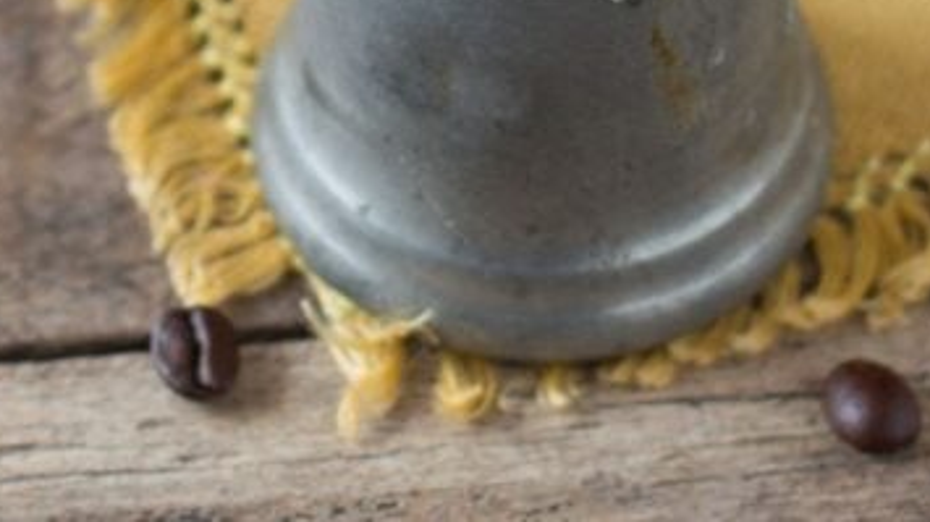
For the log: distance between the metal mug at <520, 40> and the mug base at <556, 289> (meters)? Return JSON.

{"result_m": 0.042}

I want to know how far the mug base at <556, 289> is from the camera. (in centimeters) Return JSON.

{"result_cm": 46.2}

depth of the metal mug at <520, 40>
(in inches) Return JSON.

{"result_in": 17.2}

